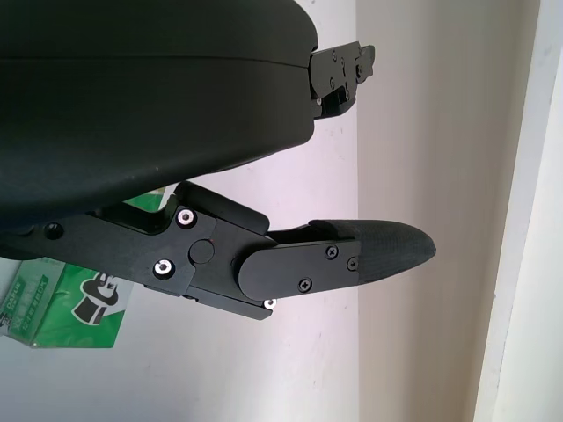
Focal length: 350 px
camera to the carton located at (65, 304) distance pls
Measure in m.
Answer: 0.101 meters
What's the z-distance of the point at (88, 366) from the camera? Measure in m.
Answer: 0.130 meters
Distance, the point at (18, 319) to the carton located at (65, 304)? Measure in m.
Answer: 0.012 meters
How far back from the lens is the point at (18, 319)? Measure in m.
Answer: 0.098 meters
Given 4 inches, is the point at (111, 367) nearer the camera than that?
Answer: no
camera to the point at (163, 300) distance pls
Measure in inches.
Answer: 6.2 inches
